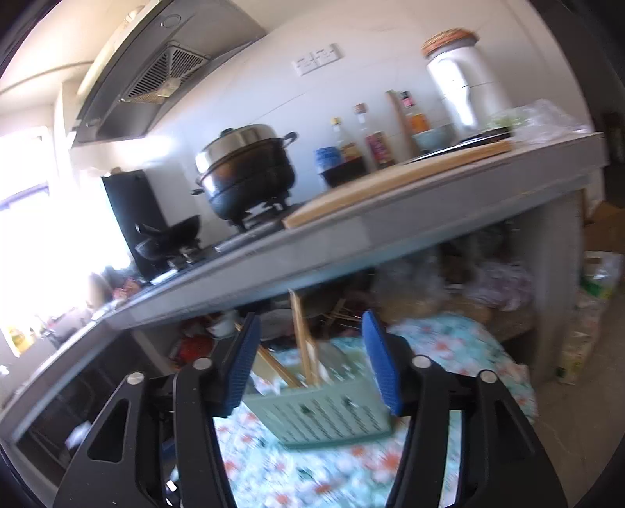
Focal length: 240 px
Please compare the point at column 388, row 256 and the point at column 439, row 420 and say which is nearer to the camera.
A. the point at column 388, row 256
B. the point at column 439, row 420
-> B. the point at column 439, row 420
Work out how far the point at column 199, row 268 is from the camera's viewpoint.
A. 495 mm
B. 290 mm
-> A. 495 mm
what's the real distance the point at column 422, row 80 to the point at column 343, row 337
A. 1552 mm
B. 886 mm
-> B. 886 mm
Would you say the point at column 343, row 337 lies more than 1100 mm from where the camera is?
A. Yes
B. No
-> B. No
